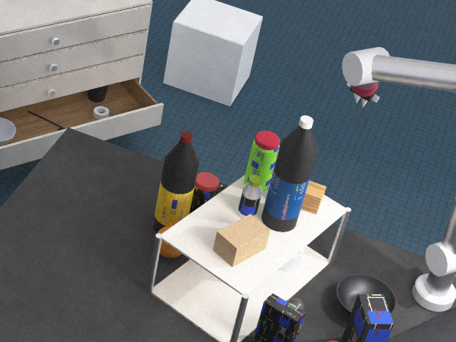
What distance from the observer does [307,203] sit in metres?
2.560

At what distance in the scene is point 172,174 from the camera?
2.563 m

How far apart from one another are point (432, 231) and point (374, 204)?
0.243 m

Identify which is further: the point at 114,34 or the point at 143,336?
the point at 114,34

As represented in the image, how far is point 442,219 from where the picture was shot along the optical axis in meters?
3.970

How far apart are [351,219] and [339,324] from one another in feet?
4.399

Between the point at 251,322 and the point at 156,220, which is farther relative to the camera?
the point at 156,220

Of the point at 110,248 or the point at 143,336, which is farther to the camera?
the point at 110,248

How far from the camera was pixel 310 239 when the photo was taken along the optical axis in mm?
2497

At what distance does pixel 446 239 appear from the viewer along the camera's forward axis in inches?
100.51

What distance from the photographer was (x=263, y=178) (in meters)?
2.566

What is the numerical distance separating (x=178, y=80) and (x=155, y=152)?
45.1 centimetres

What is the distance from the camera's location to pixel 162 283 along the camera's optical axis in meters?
2.558

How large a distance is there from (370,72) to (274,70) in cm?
208.1

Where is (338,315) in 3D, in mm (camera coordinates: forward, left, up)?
(2588, -276, -361)

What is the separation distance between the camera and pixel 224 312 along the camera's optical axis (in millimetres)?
2520

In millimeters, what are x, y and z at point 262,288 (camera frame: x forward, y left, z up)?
(2605, -87, -297)
